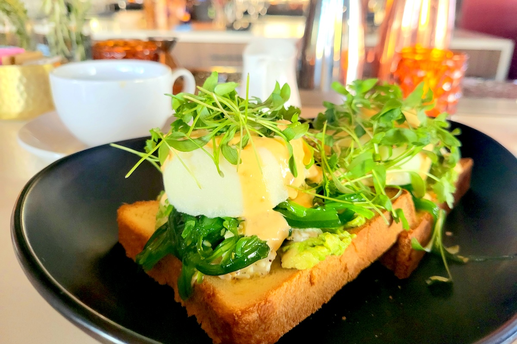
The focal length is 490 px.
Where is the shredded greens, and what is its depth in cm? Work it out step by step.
Location: (225, 124)
Endpoints: (151, 133), (298, 113)
Size in the image = sqrt((298 - 151)^2 + (133 - 113)^2) = 148 px
True size ≈ 7.4 cm
Depth = focal length * true size / size in the image = 490 * 7.4 / 148 = 24.5 cm
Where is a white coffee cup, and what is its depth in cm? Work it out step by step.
Location: (114, 98)
Endpoints: (54, 103), (194, 88)
Size in the image = sqrt((194 - 54)^2 + (103 - 88)^2) = 141 px
True size ≈ 10.3 cm
Depth = focal length * true size / size in the image = 490 * 10.3 / 141 = 35.8 cm
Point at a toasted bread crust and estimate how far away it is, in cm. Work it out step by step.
Location: (422, 231)
Endpoints: (392, 270), (473, 161)
Size in the image = sqrt((473 - 392)^2 + (270 - 161)^2) = 136 px
True size ≈ 7.5 cm
Depth = focal length * true size / size in the image = 490 * 7.5 / 136 = 27.0 cm
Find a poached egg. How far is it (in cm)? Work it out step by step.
Location: (241, 185)
Endpoints: (163, 182), (320, 176)
Size in the image = sqrt((320 - 163)^2 + (182 - 176)^2) = 157 px
True size ≈ 7.5 cm
Depth = focal length * true size / size in the image = 490 * 7.5 / 157 = 23.4 cm
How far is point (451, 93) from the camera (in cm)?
46.1
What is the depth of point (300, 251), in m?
0.23
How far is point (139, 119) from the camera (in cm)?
36.2
